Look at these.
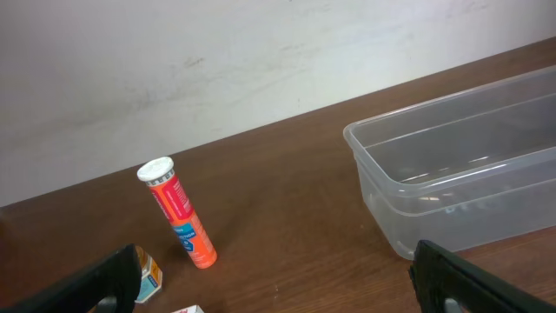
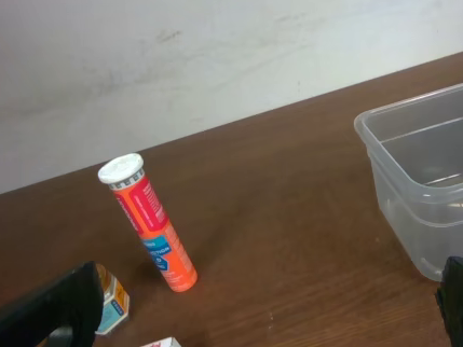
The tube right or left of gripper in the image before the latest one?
Left.

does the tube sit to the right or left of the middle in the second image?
Left.

